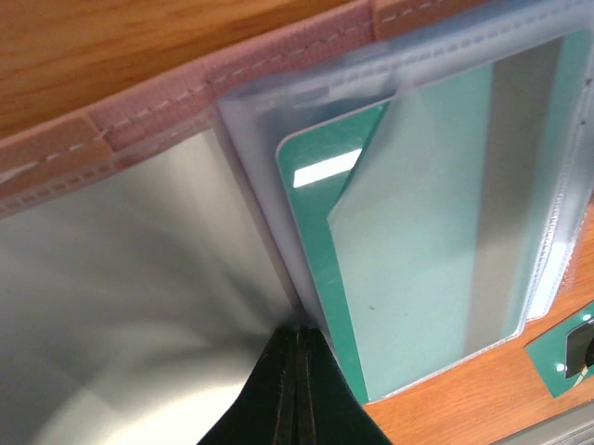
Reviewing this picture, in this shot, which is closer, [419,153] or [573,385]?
[419,153]

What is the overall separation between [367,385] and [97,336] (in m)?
0.067

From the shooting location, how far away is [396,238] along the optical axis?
70mm

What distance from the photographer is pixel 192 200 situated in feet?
0.200

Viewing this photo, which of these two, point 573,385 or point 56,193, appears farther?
point 573,385

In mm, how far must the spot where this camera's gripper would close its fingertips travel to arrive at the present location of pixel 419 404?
86

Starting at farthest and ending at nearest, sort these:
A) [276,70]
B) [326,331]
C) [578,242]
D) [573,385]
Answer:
[573,385]
[578,242]
[326,331]
[276,70]

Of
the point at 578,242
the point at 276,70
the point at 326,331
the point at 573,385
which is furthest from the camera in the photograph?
the point at 573,385

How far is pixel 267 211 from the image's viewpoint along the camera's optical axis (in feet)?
0.210

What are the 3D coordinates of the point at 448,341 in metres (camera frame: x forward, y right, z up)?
(0.097, 0.041, -0.033)

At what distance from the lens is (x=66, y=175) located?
55 mm

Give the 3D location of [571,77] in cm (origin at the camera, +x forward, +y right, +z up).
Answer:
(6.1, 4.7, 2.4)

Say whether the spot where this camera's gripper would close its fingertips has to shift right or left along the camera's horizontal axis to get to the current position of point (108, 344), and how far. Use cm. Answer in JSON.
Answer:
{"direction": "left", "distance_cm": 3.9}

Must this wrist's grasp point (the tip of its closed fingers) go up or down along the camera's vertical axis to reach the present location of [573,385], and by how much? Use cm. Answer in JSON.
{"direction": "down", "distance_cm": 5.5}

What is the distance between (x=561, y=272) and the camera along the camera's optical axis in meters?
0.099

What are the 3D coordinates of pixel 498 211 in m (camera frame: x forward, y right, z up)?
(0.075, 0.043, 0.002)

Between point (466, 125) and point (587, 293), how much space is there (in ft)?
0.392

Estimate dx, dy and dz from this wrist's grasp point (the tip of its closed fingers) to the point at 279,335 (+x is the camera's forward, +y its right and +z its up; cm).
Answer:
(-0.9, -0.4, 0.6)

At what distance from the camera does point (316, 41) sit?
5.5 cm

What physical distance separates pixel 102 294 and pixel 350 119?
0.055 metres

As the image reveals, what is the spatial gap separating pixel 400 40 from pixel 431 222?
0.111 feet

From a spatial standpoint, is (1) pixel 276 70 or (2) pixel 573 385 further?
(2) pixel 573 385

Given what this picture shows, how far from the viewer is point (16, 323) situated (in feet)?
0.219

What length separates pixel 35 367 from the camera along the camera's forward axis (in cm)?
7.3

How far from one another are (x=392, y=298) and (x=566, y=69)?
0.172ft

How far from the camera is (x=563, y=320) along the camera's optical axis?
14.4 centimetres

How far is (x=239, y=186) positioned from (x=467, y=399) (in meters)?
0.158
